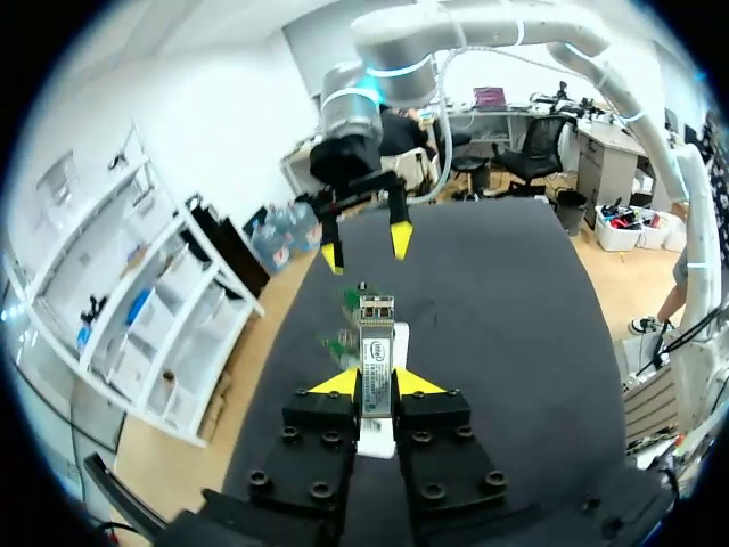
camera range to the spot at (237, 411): 1169 mm.
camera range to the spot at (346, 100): 293 mm.
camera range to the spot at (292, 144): 2621 mm.
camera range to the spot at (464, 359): 349 mm.
